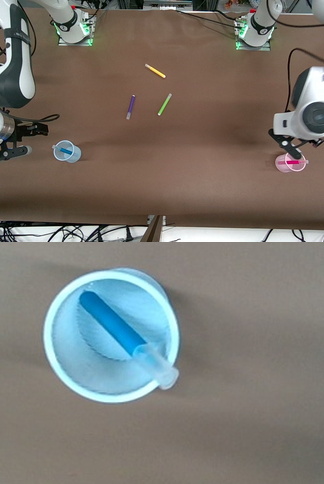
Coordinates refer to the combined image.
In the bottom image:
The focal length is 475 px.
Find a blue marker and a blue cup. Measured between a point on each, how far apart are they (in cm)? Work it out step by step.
Blue marker: at (114, 331), depth ≈ 38.0 cm
Blue cup: at (77, 372), depth ≈ 34.1 cm
Offset in the image plane ≈ 3.8 cm
Depth offset = 38.0 − 34.1 = 3.9 cm
Total distance = √(offset in the image plane² + depth offset²) = √(3.8² + 3.9²) = 5.4 cm
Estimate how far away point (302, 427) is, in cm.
43.5
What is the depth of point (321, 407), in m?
0.431
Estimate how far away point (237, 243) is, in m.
0.396
